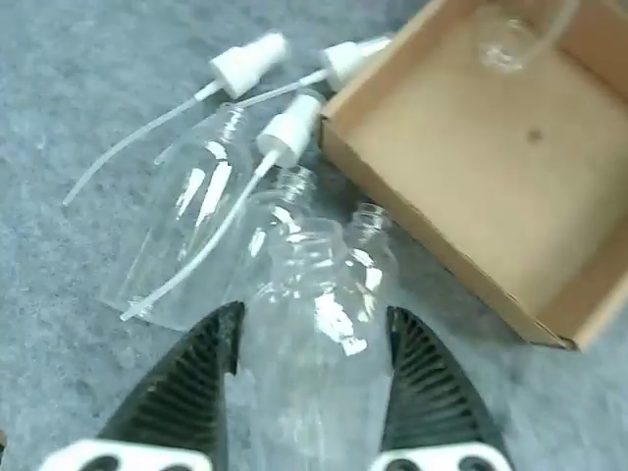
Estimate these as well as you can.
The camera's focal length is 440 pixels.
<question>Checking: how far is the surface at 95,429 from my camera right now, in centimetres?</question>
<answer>Looks like 21 cm.</answer>
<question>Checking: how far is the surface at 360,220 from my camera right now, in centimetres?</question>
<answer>Looks like 22 cm.</answer>
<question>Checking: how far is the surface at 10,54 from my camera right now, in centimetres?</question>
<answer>Looks like 25 cm.</answer>
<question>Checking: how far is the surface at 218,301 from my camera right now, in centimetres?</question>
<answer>Looks like 23 cm.</answer>
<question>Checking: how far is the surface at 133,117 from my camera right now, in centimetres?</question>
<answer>Looks like 25 cm.</answer>
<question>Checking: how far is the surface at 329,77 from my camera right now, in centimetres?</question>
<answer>Looks like 24 cm.</answer>
